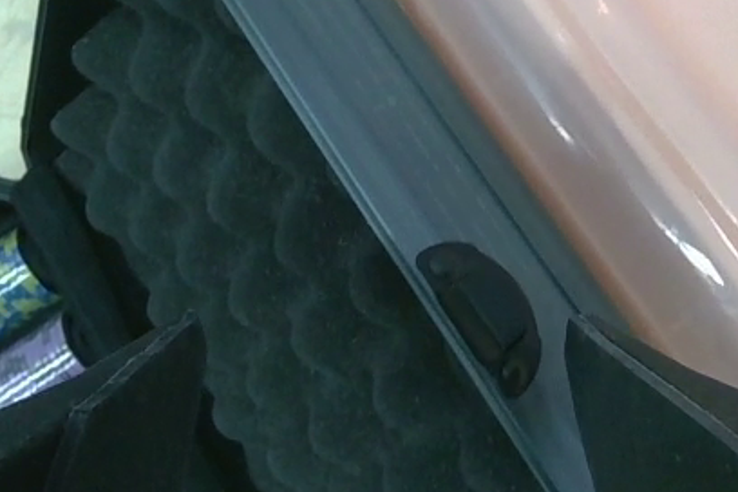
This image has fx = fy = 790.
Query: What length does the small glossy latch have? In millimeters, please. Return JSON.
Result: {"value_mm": 32}
